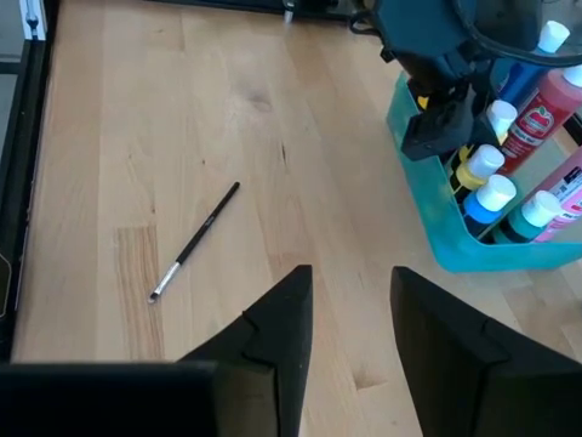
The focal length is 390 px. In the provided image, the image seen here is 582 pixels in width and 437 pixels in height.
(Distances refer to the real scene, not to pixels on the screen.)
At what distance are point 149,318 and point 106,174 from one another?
151mm

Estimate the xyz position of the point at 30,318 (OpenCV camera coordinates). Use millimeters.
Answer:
(-189, 73, 301)

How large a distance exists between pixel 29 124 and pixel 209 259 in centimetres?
22.2

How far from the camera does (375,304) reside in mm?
359

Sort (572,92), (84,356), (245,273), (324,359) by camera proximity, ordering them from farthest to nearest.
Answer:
(572,92), (245,273), (324,359), (84,356)

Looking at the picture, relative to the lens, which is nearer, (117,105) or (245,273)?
(245,273)

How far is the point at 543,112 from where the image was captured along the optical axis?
1.330 feet

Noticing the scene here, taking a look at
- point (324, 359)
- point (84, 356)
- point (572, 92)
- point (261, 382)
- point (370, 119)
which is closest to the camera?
point (261, 382)

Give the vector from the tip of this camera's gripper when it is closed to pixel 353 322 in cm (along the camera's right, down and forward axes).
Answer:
(3.7, 7.4, 23.7)

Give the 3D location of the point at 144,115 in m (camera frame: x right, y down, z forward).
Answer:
(-0.156, -0.110, 0.433)

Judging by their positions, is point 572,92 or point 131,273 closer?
point 131,273

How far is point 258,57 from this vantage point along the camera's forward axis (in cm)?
53.1

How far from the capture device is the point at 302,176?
42.9 centimetres

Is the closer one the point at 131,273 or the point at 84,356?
the point at 84,356

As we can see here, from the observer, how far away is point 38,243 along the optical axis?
0.334 meters

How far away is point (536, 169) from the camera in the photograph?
0.487 meters

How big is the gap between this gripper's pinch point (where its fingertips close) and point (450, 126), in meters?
0.229

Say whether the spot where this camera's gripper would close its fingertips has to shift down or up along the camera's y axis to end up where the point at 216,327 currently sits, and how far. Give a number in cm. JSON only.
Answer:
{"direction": "down", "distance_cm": 6.9}

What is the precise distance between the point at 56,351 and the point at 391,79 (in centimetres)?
51.6

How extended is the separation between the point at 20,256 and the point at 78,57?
25.4 cm

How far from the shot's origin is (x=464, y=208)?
361mm

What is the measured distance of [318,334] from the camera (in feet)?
1.093

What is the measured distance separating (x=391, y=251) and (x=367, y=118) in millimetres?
199

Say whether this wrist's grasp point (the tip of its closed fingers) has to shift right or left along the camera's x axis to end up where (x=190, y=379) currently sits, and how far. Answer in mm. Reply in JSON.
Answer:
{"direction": "left", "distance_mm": 27}

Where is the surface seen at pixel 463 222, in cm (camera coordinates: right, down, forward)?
(15.9, 0.4, 35.1)

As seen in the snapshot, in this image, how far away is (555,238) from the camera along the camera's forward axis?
418 mm

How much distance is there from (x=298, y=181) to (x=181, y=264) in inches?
5.97
